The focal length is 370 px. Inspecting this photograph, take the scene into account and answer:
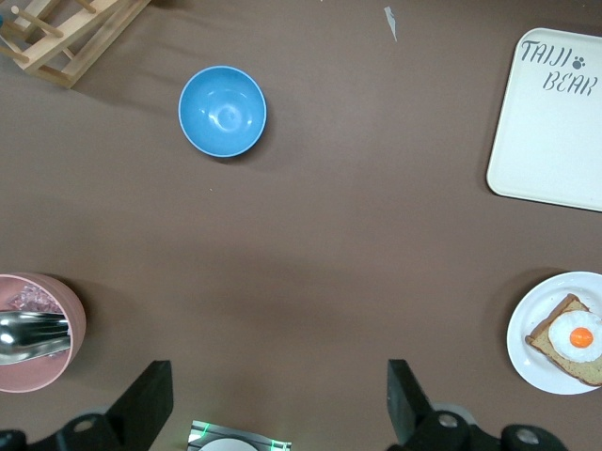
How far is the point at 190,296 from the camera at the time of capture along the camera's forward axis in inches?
25.53

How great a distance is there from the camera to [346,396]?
2.199 feet

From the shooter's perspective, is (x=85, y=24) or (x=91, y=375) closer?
(x=85, y=24)

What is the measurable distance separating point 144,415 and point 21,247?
68.4 centimetres

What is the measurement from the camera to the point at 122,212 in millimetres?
628

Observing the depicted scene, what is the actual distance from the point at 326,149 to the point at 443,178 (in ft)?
0.662

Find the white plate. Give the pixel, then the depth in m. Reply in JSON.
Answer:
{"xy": [529, 365], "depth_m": 0.635}

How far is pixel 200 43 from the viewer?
0.585 meters

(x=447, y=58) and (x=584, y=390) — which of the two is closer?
(x=447, y=58)

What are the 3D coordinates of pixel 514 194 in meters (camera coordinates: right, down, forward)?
(0.353, -0.058, 0.608)

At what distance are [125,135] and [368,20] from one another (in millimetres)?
440

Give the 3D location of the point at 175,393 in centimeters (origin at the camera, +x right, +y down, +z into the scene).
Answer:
(-24.1, 30.6, 67.7)

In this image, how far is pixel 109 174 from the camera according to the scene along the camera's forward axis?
61.9 centimetres

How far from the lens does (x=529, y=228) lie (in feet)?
2.030

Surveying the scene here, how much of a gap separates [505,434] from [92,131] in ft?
2.272

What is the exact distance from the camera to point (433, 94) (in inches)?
23.20

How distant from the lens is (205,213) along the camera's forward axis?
2.053ft

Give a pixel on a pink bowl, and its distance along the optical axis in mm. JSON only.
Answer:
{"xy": [66, 311], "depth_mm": 569}

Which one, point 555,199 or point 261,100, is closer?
point 261,100
